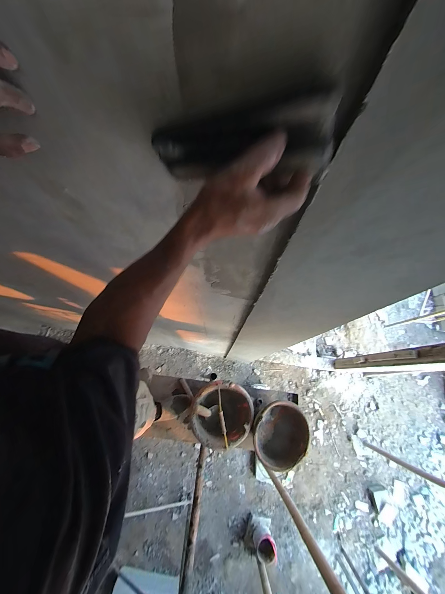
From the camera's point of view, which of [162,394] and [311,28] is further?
[162,394]

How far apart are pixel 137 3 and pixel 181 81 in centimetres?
5.4

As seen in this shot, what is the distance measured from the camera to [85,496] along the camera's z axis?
0.17m

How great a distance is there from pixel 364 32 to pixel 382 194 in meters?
0.17

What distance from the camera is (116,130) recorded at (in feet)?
0.87

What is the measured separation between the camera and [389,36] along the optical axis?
0.500 feet

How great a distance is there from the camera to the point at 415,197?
0.27 m

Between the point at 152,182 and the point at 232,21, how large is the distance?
0.672 ft

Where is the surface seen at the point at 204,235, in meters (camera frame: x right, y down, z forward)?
(-0.020, -0.068, 0.239)

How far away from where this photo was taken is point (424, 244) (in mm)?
338

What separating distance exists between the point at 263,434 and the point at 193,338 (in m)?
0.92

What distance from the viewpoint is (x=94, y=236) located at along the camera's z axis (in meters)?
0.52

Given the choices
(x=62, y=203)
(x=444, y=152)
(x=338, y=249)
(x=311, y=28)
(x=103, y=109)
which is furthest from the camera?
(x=62, y=203)

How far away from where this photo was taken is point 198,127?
0.23 m

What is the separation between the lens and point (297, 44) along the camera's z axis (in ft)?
0.56

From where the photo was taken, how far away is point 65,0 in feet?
0.59

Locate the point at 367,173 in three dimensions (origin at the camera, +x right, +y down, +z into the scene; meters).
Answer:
(0.170, -0.145, 0.249)

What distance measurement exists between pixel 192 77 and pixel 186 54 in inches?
0.61

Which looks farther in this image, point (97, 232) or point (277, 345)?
point (277, 345)

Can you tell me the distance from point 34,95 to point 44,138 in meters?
0.06

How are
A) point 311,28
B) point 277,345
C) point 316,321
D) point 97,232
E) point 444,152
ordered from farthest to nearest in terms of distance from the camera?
point 277,345, point 316,321, point 97,232, point 444,152, point 311,28

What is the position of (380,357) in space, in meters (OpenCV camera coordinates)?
(1.465, 0.563, 1.994)

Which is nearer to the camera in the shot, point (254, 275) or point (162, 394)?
point (254, 275)
